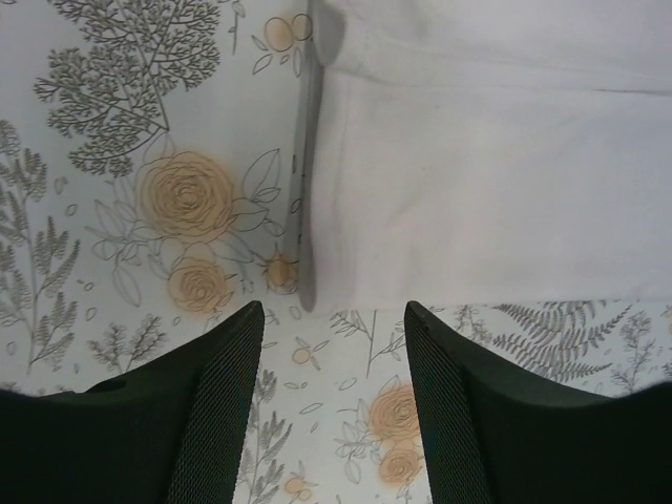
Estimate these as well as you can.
Measured along the approach axis, the fingertips are short of the white cloth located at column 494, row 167 by nine centimetres.
From the hand's current position, the white cloth is to the right.
